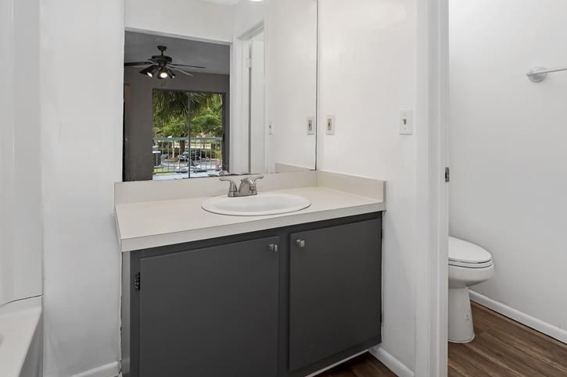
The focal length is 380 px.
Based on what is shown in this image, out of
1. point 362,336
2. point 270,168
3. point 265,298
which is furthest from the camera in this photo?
point 270,168

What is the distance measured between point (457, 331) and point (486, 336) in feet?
0.63

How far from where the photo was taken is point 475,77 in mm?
2354

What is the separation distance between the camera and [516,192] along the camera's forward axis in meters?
2.15

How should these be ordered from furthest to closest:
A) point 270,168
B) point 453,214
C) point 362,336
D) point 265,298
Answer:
point 453,214
point 270,168
point 362,336
point 265,298

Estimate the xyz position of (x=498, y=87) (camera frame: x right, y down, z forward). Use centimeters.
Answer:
(130, -62, 220)

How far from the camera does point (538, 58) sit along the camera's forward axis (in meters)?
1.96

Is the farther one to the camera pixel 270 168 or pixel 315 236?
pixel 270 168

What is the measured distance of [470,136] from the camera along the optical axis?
2.42m

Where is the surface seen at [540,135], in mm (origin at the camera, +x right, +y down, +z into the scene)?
(1411, -292, 1985)

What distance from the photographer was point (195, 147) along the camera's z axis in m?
1.94

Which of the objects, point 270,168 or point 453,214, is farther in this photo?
point 453,214

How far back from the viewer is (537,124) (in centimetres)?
200

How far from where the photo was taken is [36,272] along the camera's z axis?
1.58 metres

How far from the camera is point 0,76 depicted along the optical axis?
1.46 metres

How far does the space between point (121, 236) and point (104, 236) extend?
559 millimetres

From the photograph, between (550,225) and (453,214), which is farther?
(453,214)

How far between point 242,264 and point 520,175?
5.61 ft

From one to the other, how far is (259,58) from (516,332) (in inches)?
81.8

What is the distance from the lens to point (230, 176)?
2024 mm

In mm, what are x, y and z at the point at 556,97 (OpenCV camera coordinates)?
(1431, -476, 1888)

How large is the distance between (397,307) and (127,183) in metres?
1.36

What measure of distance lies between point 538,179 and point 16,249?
8.22ft
